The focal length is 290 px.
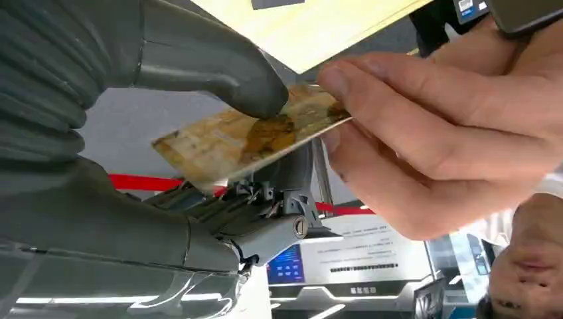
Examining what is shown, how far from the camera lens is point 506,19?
12.9 cm

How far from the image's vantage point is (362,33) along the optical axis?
1.496 feet
